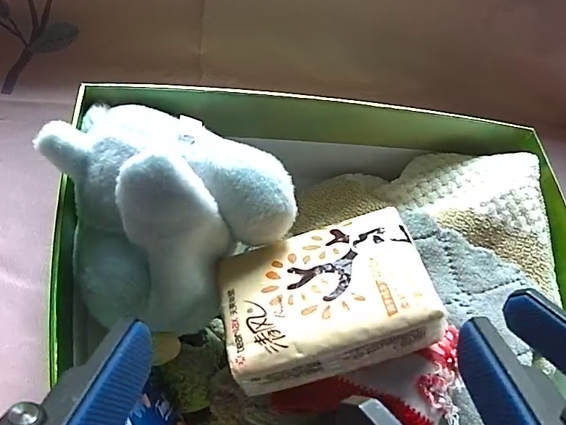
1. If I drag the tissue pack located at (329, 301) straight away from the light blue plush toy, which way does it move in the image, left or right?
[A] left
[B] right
B
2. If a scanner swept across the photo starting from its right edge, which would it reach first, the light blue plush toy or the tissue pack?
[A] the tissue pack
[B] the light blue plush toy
A
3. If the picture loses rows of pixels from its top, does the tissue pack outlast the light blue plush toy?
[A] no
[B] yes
B
